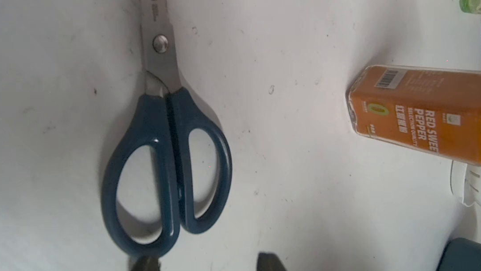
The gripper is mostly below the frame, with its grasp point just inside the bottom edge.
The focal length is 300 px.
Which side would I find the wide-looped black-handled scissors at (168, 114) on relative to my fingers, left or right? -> left
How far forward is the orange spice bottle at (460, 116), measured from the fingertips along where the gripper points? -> 8.8 cm
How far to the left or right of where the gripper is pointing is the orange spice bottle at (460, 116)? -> right 14.7 cm
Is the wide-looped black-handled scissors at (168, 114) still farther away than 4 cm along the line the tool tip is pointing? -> yes
